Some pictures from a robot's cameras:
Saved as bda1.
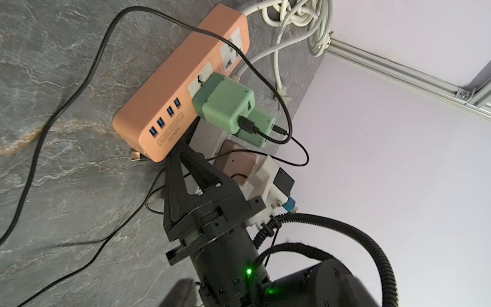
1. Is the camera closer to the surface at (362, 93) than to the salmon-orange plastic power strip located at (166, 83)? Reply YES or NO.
NO
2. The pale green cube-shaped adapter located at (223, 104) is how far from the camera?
It's 10.5 inches away.
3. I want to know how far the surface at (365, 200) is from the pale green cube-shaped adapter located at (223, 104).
About 24.2 inches, straight-line.
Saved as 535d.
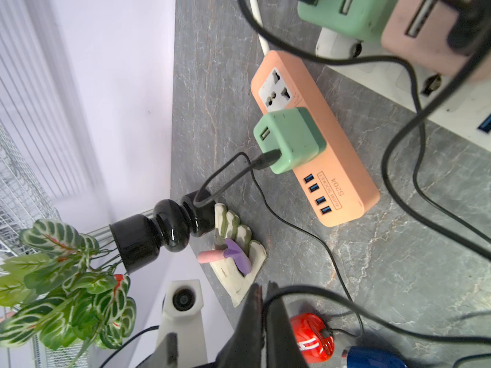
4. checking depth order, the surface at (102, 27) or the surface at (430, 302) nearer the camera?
That would be the surface at (430, 302).
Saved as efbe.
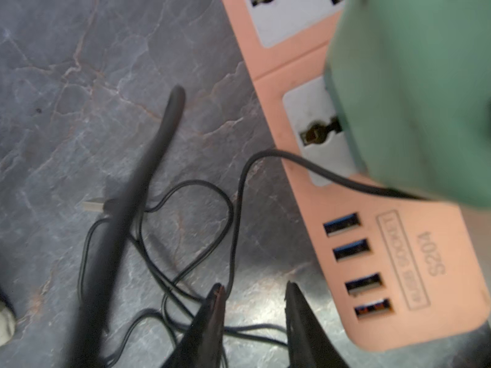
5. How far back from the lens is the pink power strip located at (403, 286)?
Approximately 2.8 inches.
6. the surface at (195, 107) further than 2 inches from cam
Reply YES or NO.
YES
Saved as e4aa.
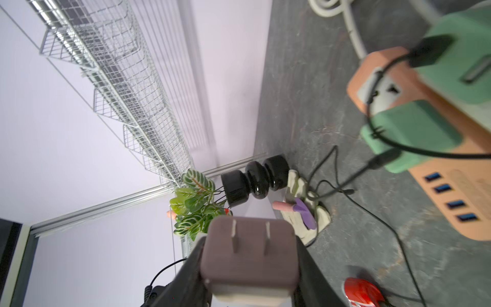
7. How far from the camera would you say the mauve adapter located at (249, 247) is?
Around 2.7 inches.
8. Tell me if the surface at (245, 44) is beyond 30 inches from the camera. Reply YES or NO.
NO
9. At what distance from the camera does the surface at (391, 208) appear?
Roughly 8.5 inches.
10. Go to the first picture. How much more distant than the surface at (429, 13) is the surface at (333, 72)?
The gap is 10.4 inches.
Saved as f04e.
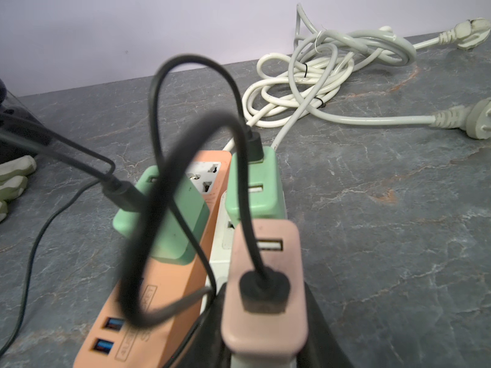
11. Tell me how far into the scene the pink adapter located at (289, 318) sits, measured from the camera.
Looks like 2.4 inches.
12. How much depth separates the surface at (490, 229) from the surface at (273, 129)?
The surface at (273, 129) sits 4.5 inches further back.
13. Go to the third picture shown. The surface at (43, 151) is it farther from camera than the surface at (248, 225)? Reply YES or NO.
YES
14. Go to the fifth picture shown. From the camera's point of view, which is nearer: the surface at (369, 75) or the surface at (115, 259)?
Going with the surface at (115, 259).
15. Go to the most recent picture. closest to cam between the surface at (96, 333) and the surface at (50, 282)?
It's the surface at (96, 333).
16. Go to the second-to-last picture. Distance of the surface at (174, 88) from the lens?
Around 18.9 inches.
